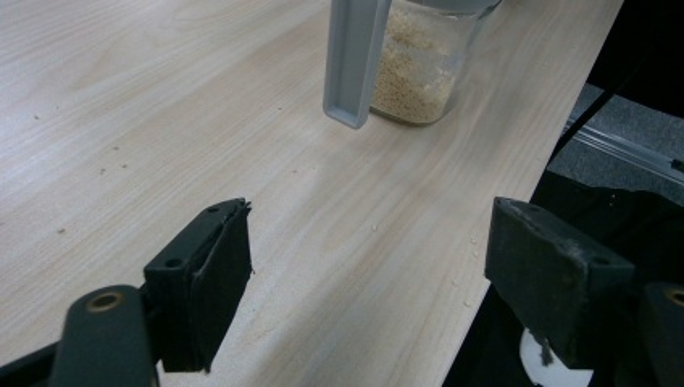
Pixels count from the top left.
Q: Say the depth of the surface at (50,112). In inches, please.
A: Somewhere near 7.4 in.
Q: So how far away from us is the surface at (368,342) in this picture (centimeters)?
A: 13.4 cm or so.
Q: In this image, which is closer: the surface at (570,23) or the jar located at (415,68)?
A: The jar located at (415,68) is nearer.
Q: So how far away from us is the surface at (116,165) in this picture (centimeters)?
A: Maybe 17.2 cm.
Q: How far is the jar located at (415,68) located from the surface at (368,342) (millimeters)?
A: ~126 mm
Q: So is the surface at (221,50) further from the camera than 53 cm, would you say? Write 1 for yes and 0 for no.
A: 0
